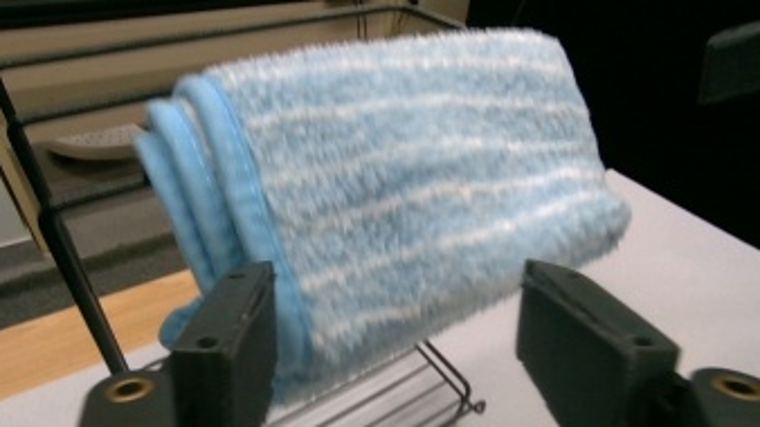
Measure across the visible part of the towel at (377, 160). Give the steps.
Real size ≈ 9.9 cm
Edge pixels: (321, 47), (457, 320)
Apparent size = √((457 - 321)² + (320 - 47)²) = 305 px
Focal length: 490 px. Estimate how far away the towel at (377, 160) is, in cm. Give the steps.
Distance = focal length × real size / apparent size = 490 × 9.9 / 305 = 15.9 cm
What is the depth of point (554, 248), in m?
0.17
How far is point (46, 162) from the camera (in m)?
1.71
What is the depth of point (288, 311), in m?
0.14
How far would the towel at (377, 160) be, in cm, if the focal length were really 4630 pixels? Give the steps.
Distance = focal length × real size / apparent size = 4630 × 9.9 / 305 = 150.3 cm
